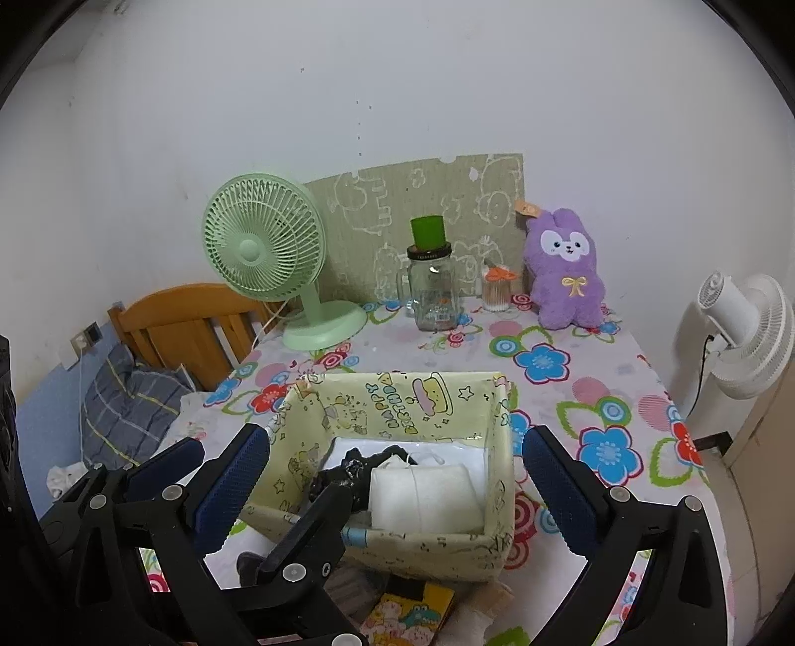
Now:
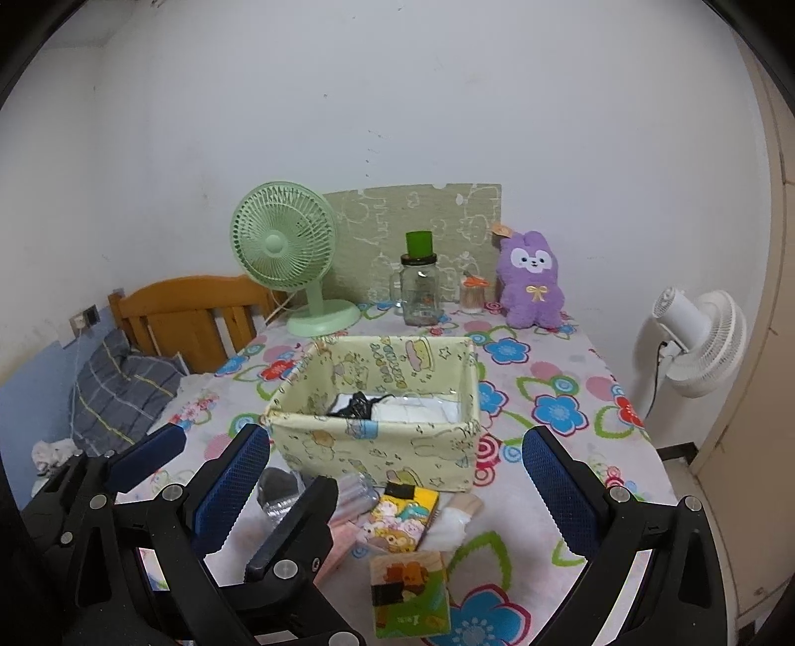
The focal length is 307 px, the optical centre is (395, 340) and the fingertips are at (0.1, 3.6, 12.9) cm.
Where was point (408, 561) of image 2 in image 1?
out of view
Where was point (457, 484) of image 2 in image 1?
[479, 578]
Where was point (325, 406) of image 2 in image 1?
[317, 460]
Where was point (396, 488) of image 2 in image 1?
[401, 584]
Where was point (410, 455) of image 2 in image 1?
[415, 560]
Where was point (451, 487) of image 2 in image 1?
[472, 579]
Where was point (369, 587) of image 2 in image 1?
out of view
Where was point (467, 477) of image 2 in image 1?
[492, 573]
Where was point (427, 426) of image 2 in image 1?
[436, 544]
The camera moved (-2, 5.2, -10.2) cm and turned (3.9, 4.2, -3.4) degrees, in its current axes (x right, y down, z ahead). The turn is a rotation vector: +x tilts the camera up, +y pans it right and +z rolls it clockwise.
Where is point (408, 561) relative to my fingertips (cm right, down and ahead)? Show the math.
In image 1: out of view, so can't triangulate
Estimated depth ≈ 17.9 cm
Right of the camera ≈ 1.0 cm
Down from the camera ≈ 15.9 cm
From the fingertips = (right, down, depth) − fingertips = (1.0, 15.9, 17.9) − (0.1, 3.6, 12.9) = (0.9, 12.3, 5.0) cm
Would closing now pinch that exact spot? no
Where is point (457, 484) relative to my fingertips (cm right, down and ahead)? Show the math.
In image 1: (479, 578)
Lens distortion: too large to triangulate
Estimated depth ≈ 26.0 cm
Right of the camera ≈ 5.8 cm
Down from the camera ≈ 13.4 cm
From the fingertips = (right, down, depth) − fingertips = (5.8, 13.4, 26.0) − (0.1, 3.6, 12.9) = (5.7, 9.8, 13.1) cm
Would closing now pinch that exact spot? no
